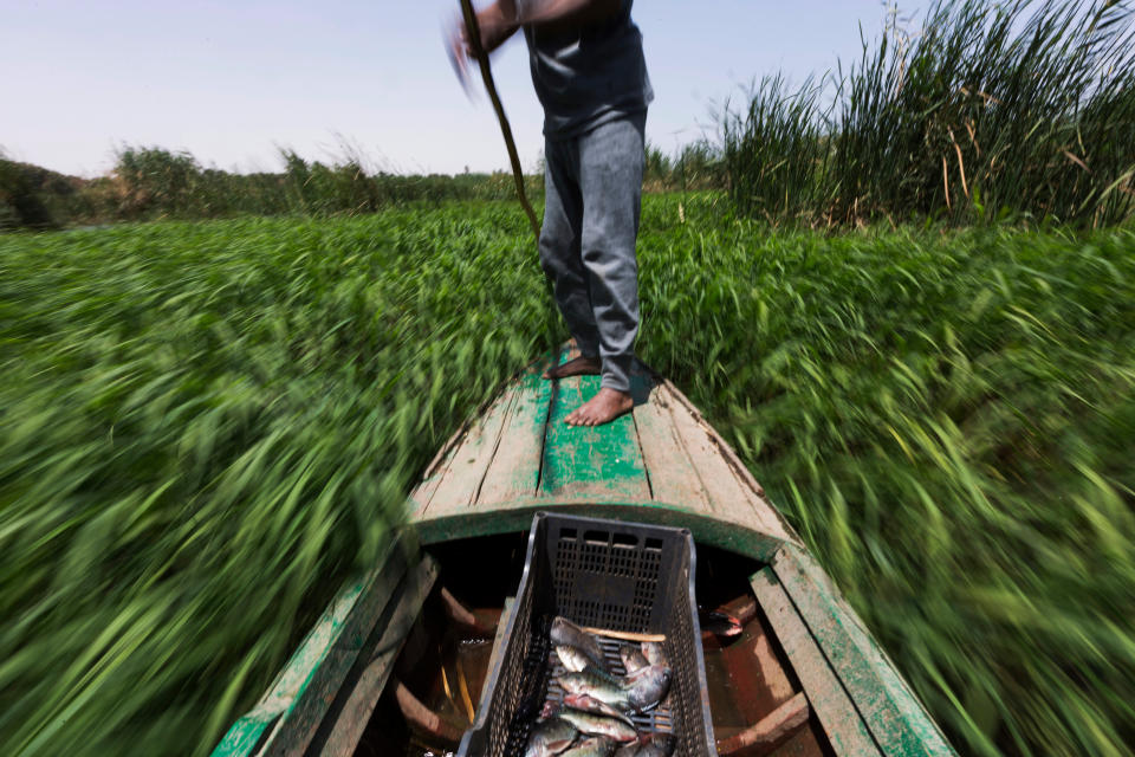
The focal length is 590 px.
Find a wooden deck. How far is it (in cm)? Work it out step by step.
Pixel: (595, 467)
Endpoints: (439, 457), (758, 485)
Apparent size = sqrt((758 - 439)**2 + (485 - 457)**2) = 320 px
True size ~ 84.6 cm
Depth = focal length * true size / apparent size = 590 * 84.6 / 320 = 156.0 cm
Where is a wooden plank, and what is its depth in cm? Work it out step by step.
Pixel: (600, 510)
Endpoints: (419, 521), (784, 542)
Apparent size = sqrt((784 - 419)**2 + (542 - 521)**2) = 366 px
True size ~ 84.6 cm
Depth = focal length * true size / apparent size = 590 * 84.6 / 366 = 136.4 cm
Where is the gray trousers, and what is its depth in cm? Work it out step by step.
Pixel: (597, 239)
Endpoints: (595, 128), (604, 386)
Apparent size = sqrt((604 - 595)**2 + (386 - 128)**2) = 258 px
True size ~ 80.3 cm
Depth = focal length * true size / apparent size = 590 * 80.3 / 258 = 183.6 cm
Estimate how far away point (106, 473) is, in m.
1.22
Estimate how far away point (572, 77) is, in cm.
167.8
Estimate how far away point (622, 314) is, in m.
1.84
